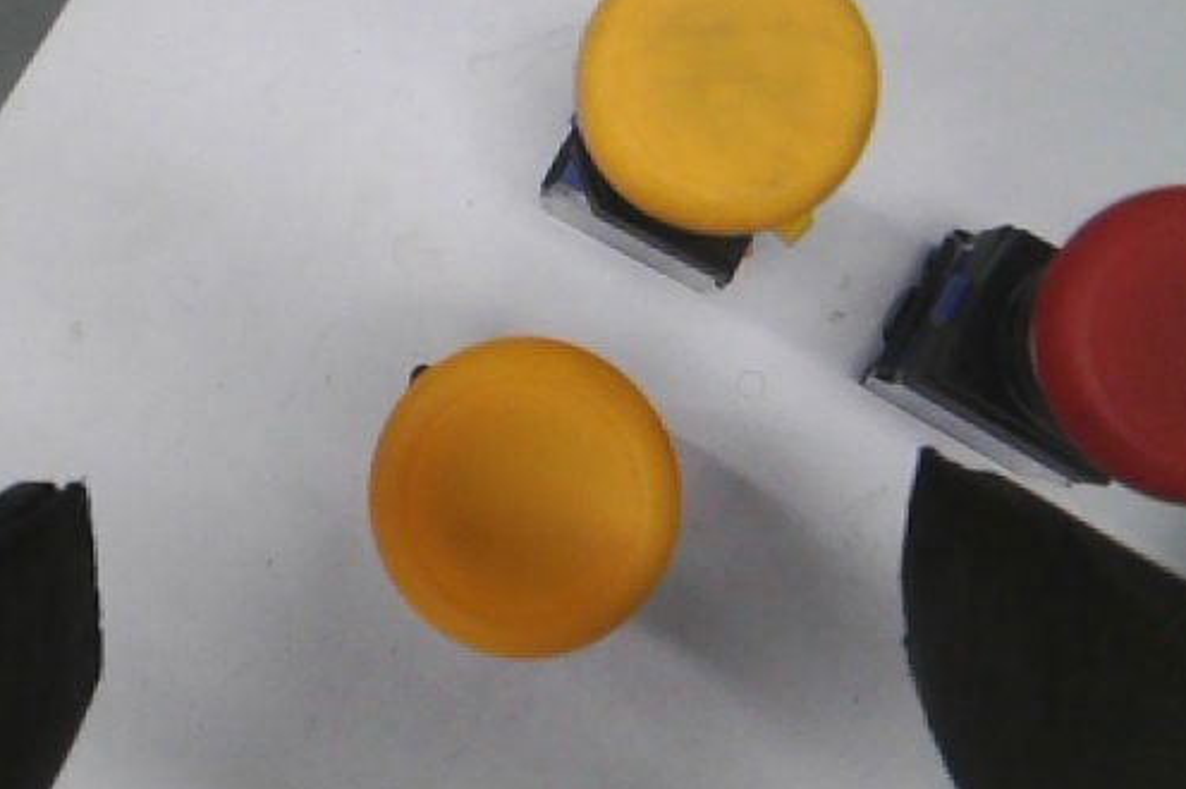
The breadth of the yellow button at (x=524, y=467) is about 0.04 m.
